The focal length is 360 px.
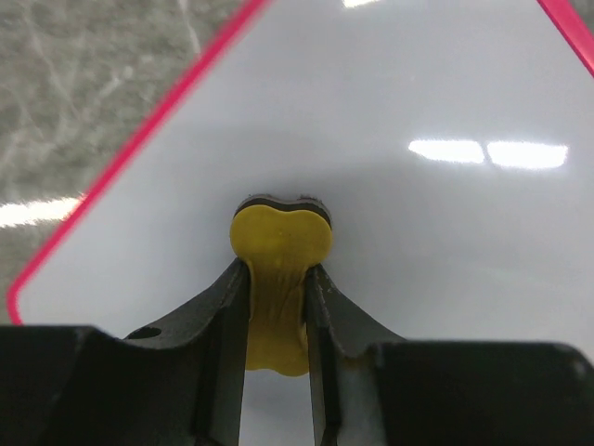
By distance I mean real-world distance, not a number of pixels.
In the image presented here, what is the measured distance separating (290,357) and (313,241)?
0.052m

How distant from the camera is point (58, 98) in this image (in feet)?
0.702

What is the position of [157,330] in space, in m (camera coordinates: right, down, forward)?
(-0.030, 0.023, 0.078)

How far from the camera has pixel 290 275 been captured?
134mm

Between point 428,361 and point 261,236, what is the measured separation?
99 mm

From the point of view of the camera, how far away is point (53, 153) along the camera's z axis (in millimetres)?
214

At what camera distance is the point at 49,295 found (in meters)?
0.201

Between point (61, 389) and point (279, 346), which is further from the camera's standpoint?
point (279, 346)

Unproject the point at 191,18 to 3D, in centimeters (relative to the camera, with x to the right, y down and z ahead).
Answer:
(-7.0, -13.9, 24.1)

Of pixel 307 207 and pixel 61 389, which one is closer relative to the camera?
pixel 61 389

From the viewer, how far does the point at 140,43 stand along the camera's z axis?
0.754ft

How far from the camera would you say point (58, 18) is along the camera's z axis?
21.4cm

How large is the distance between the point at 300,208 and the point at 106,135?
0.520ft

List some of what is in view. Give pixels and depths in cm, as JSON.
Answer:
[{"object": "yellow eraser", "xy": [279, 243], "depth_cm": 13.0}]

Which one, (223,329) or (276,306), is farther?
(276,306)

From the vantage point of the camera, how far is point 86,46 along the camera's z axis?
0.719 feet

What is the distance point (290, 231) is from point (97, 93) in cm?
17.4

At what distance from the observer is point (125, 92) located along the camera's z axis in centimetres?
22.7
